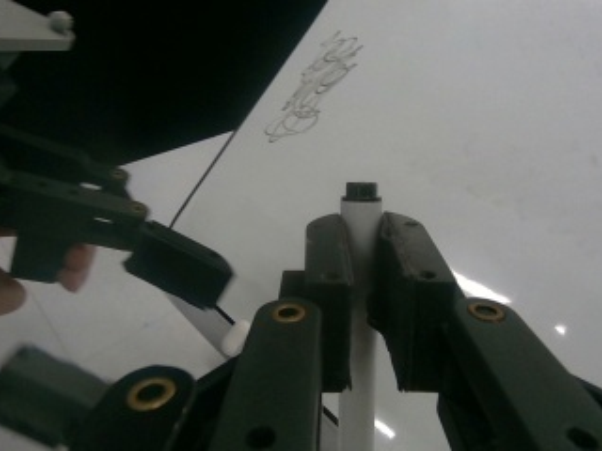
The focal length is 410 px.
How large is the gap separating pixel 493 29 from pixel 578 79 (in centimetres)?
6.8

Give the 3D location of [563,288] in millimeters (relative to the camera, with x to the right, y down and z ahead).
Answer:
(122, 29, 182)

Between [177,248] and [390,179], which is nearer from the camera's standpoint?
[177,248]

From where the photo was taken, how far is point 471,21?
27.0cm

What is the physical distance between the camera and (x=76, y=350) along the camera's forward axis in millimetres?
283

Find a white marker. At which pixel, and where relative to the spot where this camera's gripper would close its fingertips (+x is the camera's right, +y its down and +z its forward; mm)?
(362,211), offset (1, -10, -1)

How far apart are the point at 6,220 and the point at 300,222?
0.523 ft

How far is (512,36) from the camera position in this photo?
24.9 centimetres

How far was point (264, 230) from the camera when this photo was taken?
282 mm

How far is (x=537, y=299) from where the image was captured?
18.6 centimetres

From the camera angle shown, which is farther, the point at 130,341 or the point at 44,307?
the point at 44,307

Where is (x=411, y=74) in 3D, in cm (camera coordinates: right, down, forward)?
(7.6, -10.4, 27.6)

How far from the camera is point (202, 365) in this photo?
0.27 m

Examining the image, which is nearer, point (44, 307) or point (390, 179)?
point (390, 179)

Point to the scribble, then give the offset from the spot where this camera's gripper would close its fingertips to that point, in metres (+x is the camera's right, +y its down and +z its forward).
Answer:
[313, 85], offset (-0.006, -0.115, 0.205)

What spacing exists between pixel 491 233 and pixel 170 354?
217 mm

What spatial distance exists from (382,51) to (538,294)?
201 millimetres

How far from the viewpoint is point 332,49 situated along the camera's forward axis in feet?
1.05

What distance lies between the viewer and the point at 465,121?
0.792 ft
